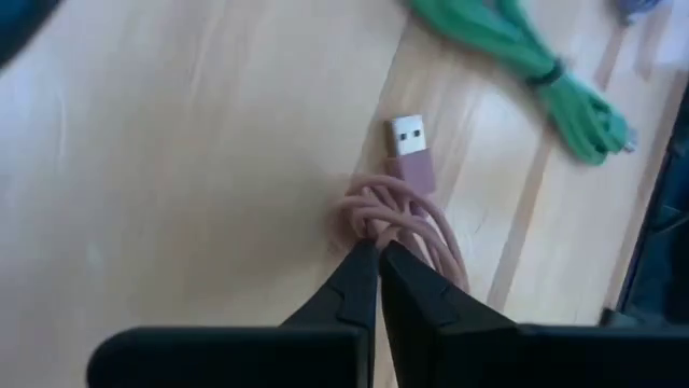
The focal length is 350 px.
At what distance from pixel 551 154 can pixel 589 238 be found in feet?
0.239

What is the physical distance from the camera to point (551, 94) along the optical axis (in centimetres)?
15.5

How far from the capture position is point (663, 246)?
254 mm

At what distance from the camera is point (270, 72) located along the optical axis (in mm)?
99

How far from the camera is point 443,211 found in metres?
0.143

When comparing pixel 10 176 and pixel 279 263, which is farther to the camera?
pixel 279 263

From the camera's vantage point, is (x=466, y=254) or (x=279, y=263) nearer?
(x=279, y=263)

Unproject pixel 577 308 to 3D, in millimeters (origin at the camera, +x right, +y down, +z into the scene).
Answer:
(146, 71, 218)

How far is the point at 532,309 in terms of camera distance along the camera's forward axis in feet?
0.627

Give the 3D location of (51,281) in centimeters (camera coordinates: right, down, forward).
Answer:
(-6.9, 2.0, 8.1)

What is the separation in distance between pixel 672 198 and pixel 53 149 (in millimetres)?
346

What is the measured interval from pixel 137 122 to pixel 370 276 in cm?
6.8

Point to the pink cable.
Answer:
(408, 217)

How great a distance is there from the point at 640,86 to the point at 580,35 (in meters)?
0.077

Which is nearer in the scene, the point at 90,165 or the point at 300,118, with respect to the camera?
the point at 90,165

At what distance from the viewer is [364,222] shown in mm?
117

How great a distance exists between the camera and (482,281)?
16.5 centimetres

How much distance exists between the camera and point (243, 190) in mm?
100
